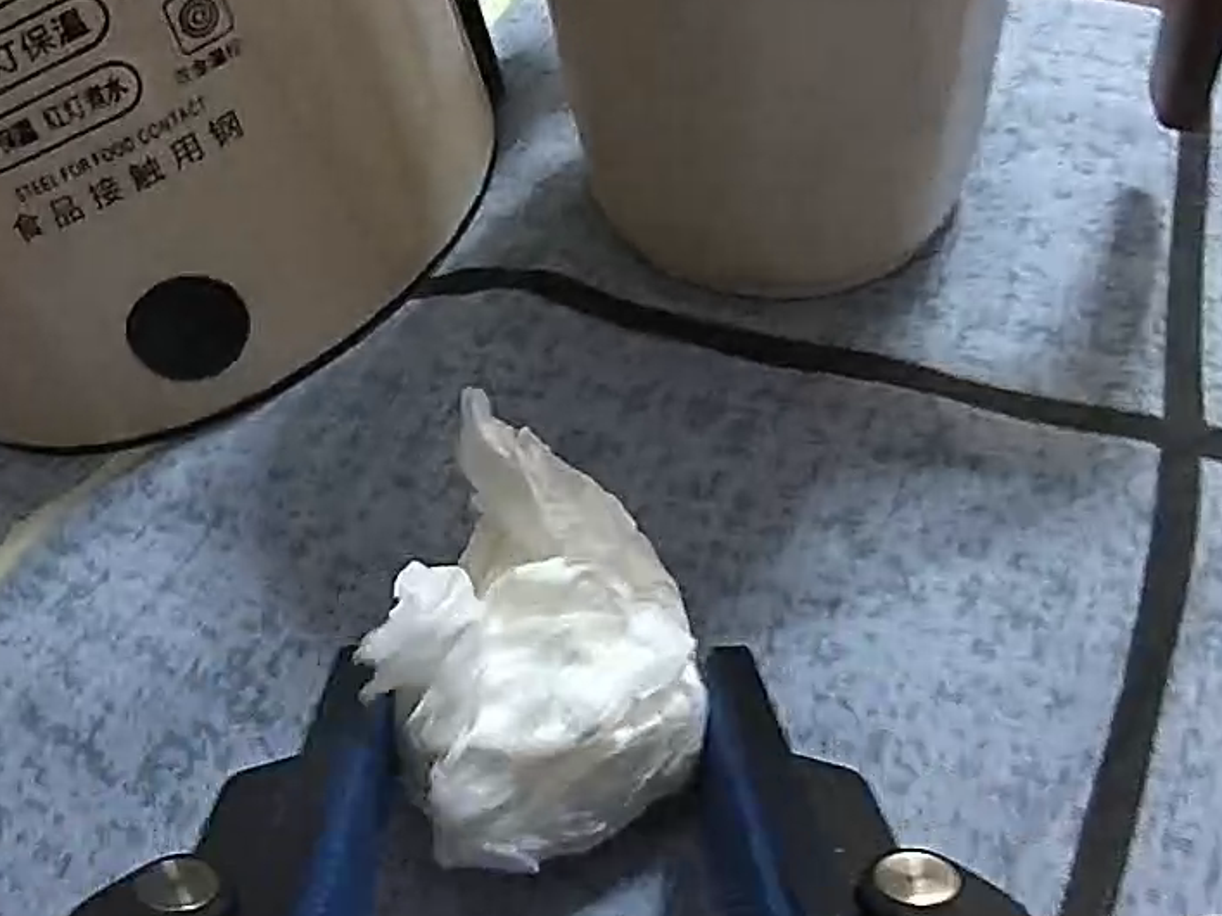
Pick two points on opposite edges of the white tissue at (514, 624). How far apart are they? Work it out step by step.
Real size ≈ 3.5 cm
Endpoints: (368, 687), (660, 562)
Size in pixels = √((660 − 368)² + (687 − 562)²) = 318 px
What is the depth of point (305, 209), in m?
0.17
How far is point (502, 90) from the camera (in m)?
0.22
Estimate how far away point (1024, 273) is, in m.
0.17
